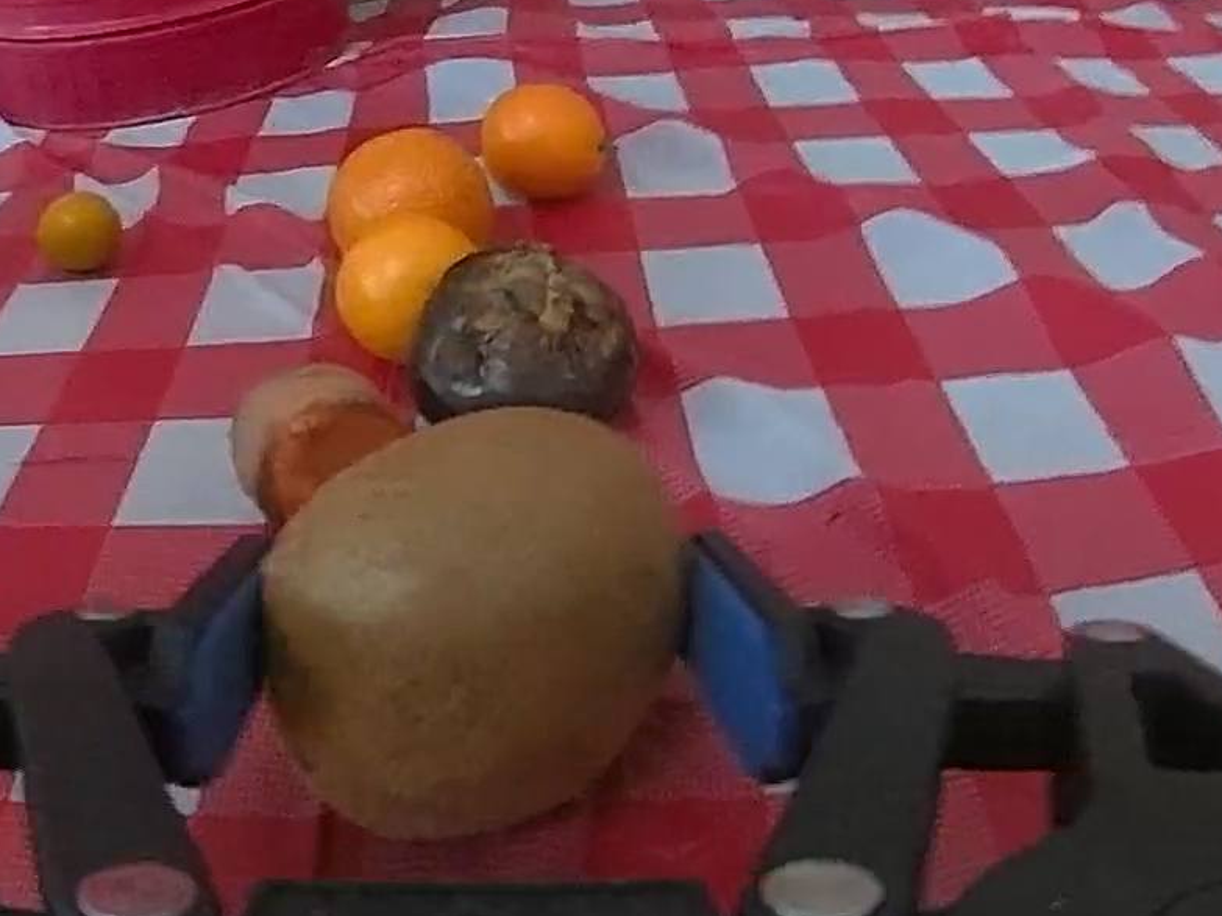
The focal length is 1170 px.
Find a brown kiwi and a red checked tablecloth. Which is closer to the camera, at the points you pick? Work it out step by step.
Brown kiwi: pixel (475, 618), depth ≈ 11.2 cm
Red checked tablecloth: pixel (1138, 353), depth ≈ 22.3 cm
Comparison: 11.2 < 22.3
Closer: brown kiwi
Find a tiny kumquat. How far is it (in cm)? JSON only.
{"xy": [80, 231], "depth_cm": 29.1}
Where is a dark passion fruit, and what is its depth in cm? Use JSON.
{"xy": [525, 333], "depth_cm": 20.6}
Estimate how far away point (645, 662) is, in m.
0.121
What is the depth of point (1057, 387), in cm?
21.9
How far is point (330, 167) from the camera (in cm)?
34.3
